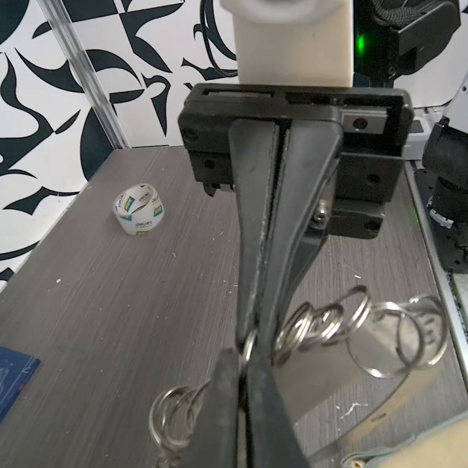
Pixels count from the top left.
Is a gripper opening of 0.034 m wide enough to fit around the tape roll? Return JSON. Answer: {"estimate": false}
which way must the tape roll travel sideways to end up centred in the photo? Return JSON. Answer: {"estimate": "right"}
